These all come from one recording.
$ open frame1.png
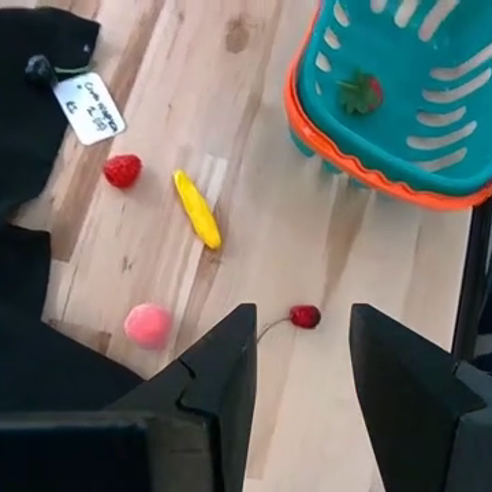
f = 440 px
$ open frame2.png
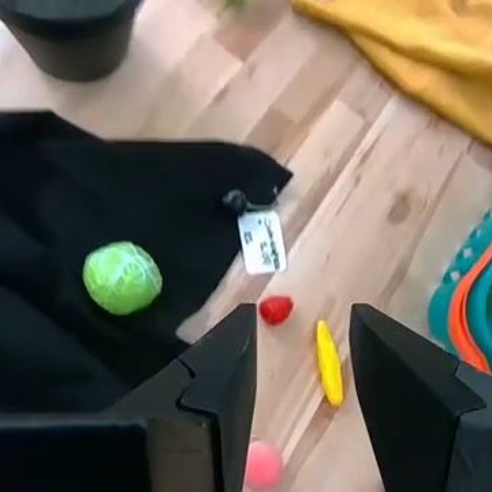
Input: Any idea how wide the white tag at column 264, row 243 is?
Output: 0.035 meters
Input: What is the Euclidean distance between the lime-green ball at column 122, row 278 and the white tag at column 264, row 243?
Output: 0.123 meters
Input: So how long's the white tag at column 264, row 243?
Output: 0.053 meters
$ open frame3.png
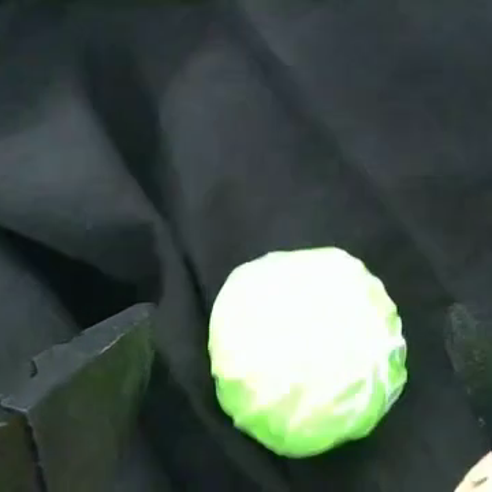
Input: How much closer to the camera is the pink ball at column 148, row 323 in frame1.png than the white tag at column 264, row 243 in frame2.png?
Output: 0.067 meters
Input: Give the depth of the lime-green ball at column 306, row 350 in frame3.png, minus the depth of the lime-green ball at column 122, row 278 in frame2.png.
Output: -0.200 meters
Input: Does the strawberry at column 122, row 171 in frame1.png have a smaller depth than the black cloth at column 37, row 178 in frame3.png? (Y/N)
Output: N
